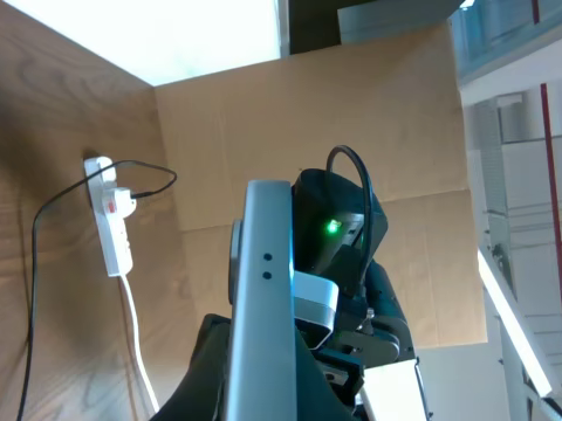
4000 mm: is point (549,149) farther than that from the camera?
No.
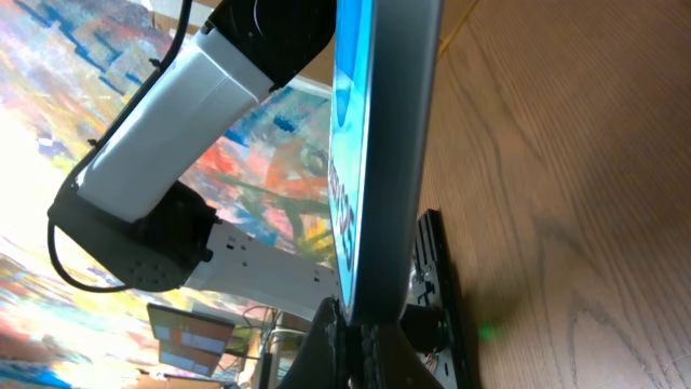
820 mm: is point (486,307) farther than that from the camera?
No.
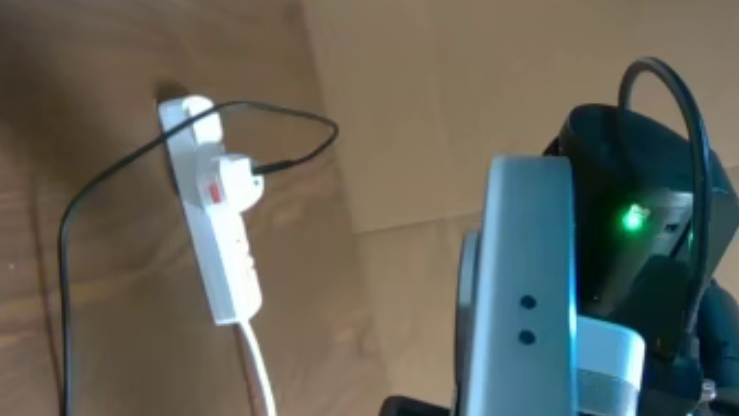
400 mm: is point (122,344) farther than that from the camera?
Yes.
